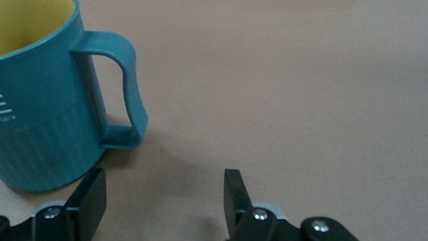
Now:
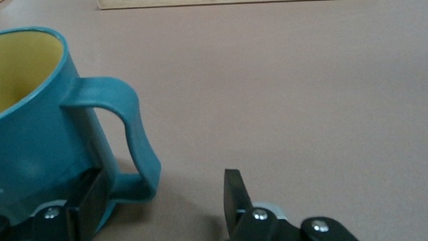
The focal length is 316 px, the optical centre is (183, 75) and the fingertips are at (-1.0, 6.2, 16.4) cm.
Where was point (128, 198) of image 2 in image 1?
[117, 144]
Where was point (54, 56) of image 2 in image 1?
[65, 11]
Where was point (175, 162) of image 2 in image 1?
[159, 121]
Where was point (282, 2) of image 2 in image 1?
out of view
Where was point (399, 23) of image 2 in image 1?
[371, 22]
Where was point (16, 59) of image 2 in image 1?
[27, 12]
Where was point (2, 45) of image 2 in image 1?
out of view
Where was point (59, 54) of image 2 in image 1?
[71, 9]
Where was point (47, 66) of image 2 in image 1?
[58, 18]
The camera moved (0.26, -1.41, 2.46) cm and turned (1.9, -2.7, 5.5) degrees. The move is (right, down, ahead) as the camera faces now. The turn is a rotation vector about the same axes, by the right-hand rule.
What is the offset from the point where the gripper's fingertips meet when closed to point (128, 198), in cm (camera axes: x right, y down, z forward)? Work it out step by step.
Same point in image 1: (117, 144)
Lens distortion: small
Corrected for the turn = (117, 144) rotated by (-1.9, 2.7, -5.5) degrees = (139, 160)
Shift in y = 160 - 198 = -38 px
Pixels from centre = 160 - 75 = 85 px
Depth = (focal length × move down - pixels from centre × move ahead) / shift = (316 × (-1.41) - 85 × 2.46) / (-38) = (-445.56 - 209.1) / (-38) = -654.66 / (-38) = 17.2 cm
Right of the camera = (x - centre x) × depth / focal length = (128 - 183) × 17.2 / 316 = -3.0 cm
Down from the camera = (y - centre y) × depth / focal length = (198 - 75) × 17.2 / 316 = 6.7 cm
From the fingertips = (right, down, depth) - fingertips = (-3.0, 6.7, 17.2) - (-1.0, 6.2, 16.4) = (-2.0, 0.5, 0.8) cm
Between the fingers? maybe
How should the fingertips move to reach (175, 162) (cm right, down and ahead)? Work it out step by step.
Same point in image 1: (159, 121)
Lens distortion: small
Corrected for the turn = (159, 121) rotated by (-1.9, 2.7, -5.5) degrees = (179, 133)
Shift in y = 133 - 162 = -29 px
Pixels from centre = 133 - 75 = 58 px
Depth = (focal length × move down - pixels from centre × move ahead) / shift = (316 × (-1.41) - 58 × 2.46) / (-29) = (-445.56 - 142.68) / (-29) = -588.24 / (-29) = 20.3 cm
Right of the camera = (x - centre x) × depth / focal length = (175 - 183) × 20.3 / 316 = -0.5 cm
Down from the camera = (y - centre y) × depth / focal length = (162 - 75) × 20.3 / 316 = 5.6 cm
From the fingertips = (right, down, depth) - fingertips = (-0.5, 5.6, 20.3) - (-1.0, 6.2, 16.4) = (0.5, -0.6, 3.9) cm
Between the fingers? no
